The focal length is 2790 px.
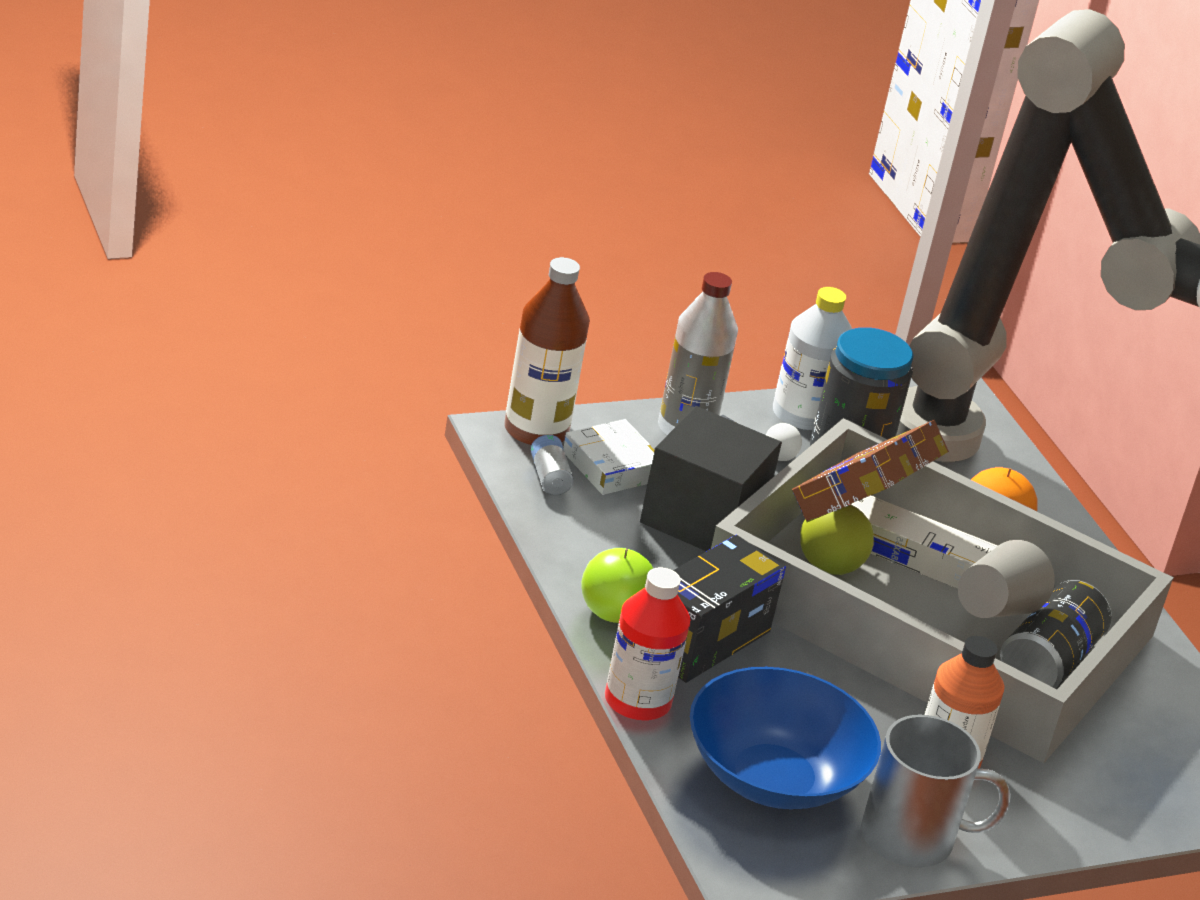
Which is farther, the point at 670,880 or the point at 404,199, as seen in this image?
the point at 404,199

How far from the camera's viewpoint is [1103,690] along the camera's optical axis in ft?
8.87

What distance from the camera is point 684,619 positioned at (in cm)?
252.8

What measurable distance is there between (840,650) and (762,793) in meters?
0.28

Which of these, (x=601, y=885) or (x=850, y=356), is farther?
(x=601, y=885)

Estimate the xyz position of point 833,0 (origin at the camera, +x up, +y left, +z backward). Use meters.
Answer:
(0.896, -0.465, -5.552)

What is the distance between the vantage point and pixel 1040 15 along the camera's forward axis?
4.28m

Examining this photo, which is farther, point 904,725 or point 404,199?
point 404,199

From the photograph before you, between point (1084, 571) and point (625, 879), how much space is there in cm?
85.5

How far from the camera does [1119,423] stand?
416.6 cm

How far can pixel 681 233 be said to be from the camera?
470.3 cm

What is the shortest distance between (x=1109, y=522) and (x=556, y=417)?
5.070ft

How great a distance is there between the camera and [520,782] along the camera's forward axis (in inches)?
138.31

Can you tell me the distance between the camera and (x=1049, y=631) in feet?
8.74

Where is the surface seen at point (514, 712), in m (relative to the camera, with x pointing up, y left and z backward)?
(-0.341, 0.111, -3.622)

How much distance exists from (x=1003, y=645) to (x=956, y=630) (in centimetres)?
8.1

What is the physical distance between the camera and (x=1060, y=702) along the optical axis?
256.8 centimetres

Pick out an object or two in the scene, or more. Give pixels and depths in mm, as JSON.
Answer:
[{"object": "battery", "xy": [552, 465], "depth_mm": 2824}, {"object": "bottle", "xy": [648, 649], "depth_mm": 2521}]
